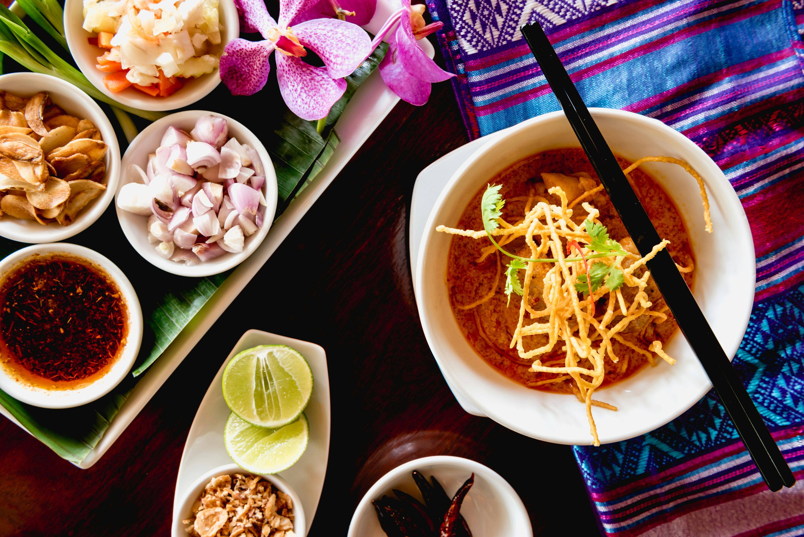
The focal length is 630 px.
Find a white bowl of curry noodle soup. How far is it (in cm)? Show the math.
Position in the image: (493, 324)
Edge pixels: (452, 384), (719, 169)
Size in the image = sqrt((719 - 452)^2 + (384 - 169)^2) = 343 px
Actual size ≈ 15.9 cm
Distance from the camera = focal length * actual size / size in the image = 630 * 15.9 / 343 = 29.2 cm
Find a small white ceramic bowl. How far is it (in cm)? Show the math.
Position in the image: (709, 284)
Edge pixels: (463, 395), (723, 178)
Size in the image = sqrt((723 - 463)^2 + (395 - 178)^2) = 339 px
Actual size ≈ 15.4 cm
Distance from the camera = focal length * actual size / size in the image = 630 * 15.4 / 339 = 28.6 cm
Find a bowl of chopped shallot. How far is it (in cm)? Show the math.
Position in the image: (195, 192)
Edge pixels: (179, 274), (211, 112)
Size in the image = sqrt((211 - 179)^2 + (274 - 112)^2) = 165 px
Actual size ≈ 7.9 cm
Distance from the camera = focal length * actual size / size in the image = 630 * 7.9 / 165 = 30.2 cm
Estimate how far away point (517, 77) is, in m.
0.326
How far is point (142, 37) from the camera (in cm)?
28.1
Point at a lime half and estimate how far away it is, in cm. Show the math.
Position in the image: (268, 385)
Edge pixels: (223, 390), (312, 379)
Size in the image = sqrt((312 - 223)^2 + (390 - 379)^2) = 90 px
Actual size ≈ 4.6 cm
Distance from the camera = focal length * actual size / size in the image = 630 * 4.6 / 90 = 32.2 cm
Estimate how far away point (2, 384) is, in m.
0.308
